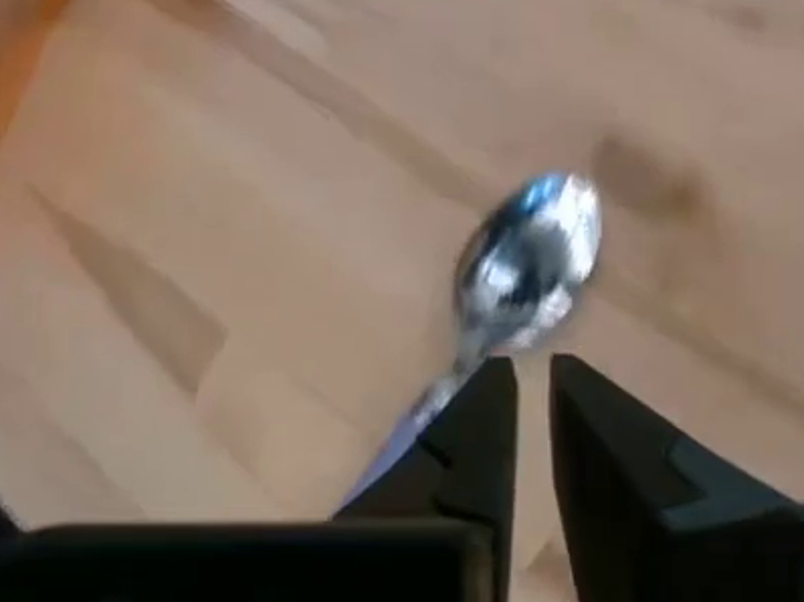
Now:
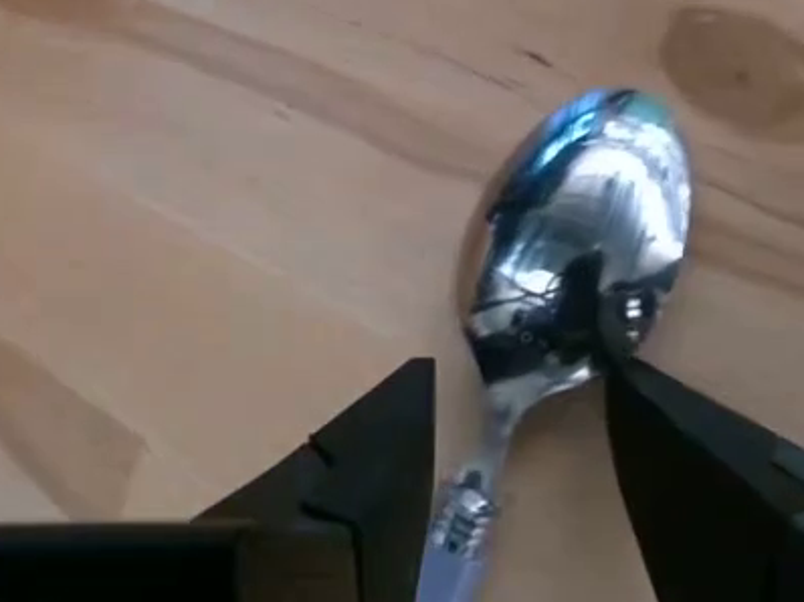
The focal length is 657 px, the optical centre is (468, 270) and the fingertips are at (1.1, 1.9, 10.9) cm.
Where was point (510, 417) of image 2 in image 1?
[472, 351]
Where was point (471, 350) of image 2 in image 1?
[457, 311]
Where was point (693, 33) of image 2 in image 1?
[612, 150]
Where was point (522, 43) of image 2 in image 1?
[511, 130]
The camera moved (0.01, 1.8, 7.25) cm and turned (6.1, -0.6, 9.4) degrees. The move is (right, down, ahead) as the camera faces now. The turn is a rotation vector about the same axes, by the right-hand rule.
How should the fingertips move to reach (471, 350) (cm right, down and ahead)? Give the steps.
Same point in image 1: (457, 311)
Lens distortion: small
With the camera's turn undone = (457, 311) rotated by (-6.1, 0.6, -9.4) degrees = (476, 382)
Parallax in y = 382 - 350 = 32 px
Pixels from centre = 382 - 270 = 112 px
Depth = (focal length * move down - pixels from centre * move ahead) / parallax = (657 * 1.8 - 112 * 7.25) / 32 = (1182.6 - 812) / 32 = 370.6 / 32 = 11.6 cm
Right of the camera = (x - centre x) * depth / focal length = (471 - 468) * 11.6 / 657 = 0.1 cm
Down from the camera = (y - centre y) * depth / focal length = (350 - 270) * 11.6 / 657 = 1.4 cm
From the fingertips = (right, down, depth) - fingertips = (0.1, 1.4, 11.6) - (1.1, 1.9, 10.9) = (-1.0, -0.5, 0.7) cm
Between the fingers? maybe
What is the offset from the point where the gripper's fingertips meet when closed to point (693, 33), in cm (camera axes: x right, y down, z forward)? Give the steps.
Same point in image 1: (612, 150)
Lens distortion: small
With the camera's turn undone = (612, 150) rotated by (-6.1, 0.6, -9.4) degrees = (601, 199)
Parallax in y = 199 - 33 = 166 px
Pixels from centre = 199 - 270 = -71 px
Depth = (focal length * move down - pixels from centre * move ahead) / parallax = (657 * 1.8 - (-71) * 7.25) / 166 = (1182.6 - (-514.75)) / 166 = 1697.35 / 166 = 10.2 cm
Right of the camera = (x - centre x) * depth / focal length = (693 - 468) * 10.2 / 657 = 3.5 cm
Down from the camera = (y - centre y) * depth / focal length = (33 - 270) * 10.2 / 657 = -3.7 cm
From the fingertips = (right, down, depth) - fingertips = (3.5, -3.7, 10.2) - (1.1, 1.9, 10.9) = (2.4, -5.6, -0.7) cm
Between the fingers? no
